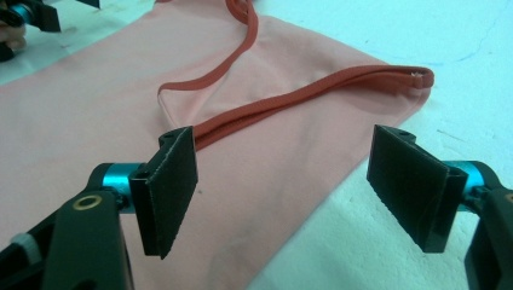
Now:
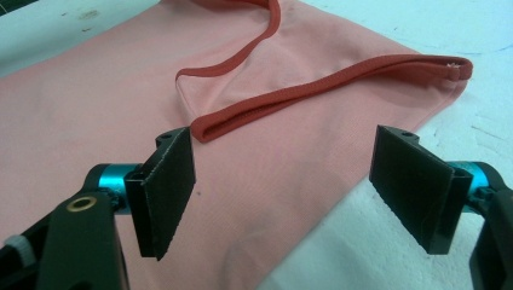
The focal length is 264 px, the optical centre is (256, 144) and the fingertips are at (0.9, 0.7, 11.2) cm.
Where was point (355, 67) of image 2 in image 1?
[329, 77]
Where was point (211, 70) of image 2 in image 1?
[192, 84]
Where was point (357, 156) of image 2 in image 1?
[334, 162]
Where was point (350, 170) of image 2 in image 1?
[328, 176]
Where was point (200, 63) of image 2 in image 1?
[181, 77]
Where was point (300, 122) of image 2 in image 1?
[280, 131]
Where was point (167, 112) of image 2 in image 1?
[150, 126]
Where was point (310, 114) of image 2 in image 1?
[289, 123]
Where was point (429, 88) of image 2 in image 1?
[398, 96]
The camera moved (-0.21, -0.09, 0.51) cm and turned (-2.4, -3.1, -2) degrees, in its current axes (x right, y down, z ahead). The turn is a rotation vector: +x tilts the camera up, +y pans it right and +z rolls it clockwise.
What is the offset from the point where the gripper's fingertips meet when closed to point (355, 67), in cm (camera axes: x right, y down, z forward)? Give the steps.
Same point in image 1: (329, 77)
Lens distortion: small
With the camera's turn undone = (329, 77) rotated by (2.4, 3.1, 2) degrees = (348, 67)
Disparity in x = 348 − 355 = -7 px, too small to triangulate
Estimated depth ≈ 16.3 cm
Right of the camera = (x − centre x) × depth ÷ focal length = (355 − 256) × 16.3 ÷ 264 = 6.1 cm
Down from the camera = (y − centre y) × depth ÷ focal length = (67 − 144) × 16.3 ÷ 264 = -4.8 cm
Offset = (right, down, depth) − fingertips = (6.1, -4.8, 16.3) − (0.9, 0.7, 11.2) = (5.2, -5.5, 5.1) cm
Between the fingers? no
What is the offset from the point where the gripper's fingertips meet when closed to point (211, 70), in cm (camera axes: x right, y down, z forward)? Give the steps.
Same point in image 1: (192, 84)
Lens distortion: small
With the camera's turn undone = (192, 84) rotated by (2.4, 3.1, 2) degrees = (209, 71)
Disparity in x = 209 − 211 = -2 px, too small to triangulate
Estimated depth ≈ 19.5 cm
Right of the camera = (x − centre x) × depth ÷ focal length = (211 − 256) × 19.5 ÷ 264 = -3.3 cm
Down from the camera = (y − centre y) × depth ÷ focal length = (70 − 144) × 19.5 ÷ 264 = -5.5 cm
Offset = (right, down, depth) − fingertips = (-3.3, -5.5, 19.5) − (0.9, 0.7, 11.2) = (-4.2, -6.2, 8.3) cm
Between the fingers? no
